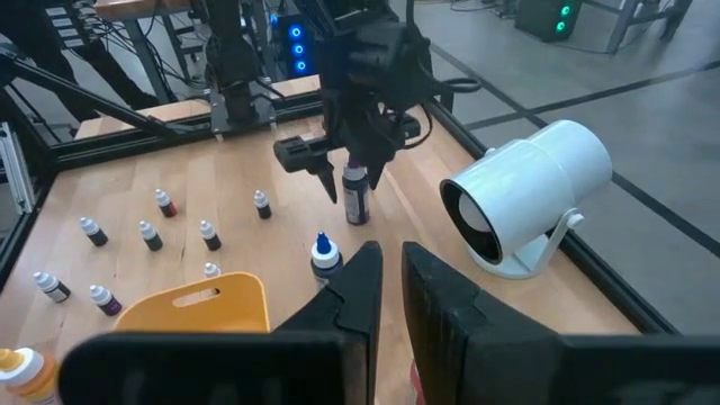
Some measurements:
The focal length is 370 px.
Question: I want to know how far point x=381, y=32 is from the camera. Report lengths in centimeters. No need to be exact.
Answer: 34 centimeters

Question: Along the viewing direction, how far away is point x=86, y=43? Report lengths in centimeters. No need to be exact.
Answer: 176 centimeters

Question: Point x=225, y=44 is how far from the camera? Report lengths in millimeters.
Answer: 611 millimeters

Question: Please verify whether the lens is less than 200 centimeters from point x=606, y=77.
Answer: No

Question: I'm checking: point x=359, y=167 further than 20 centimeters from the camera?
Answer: Yes

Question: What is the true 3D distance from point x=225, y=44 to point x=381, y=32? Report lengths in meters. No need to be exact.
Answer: 0.38 meters

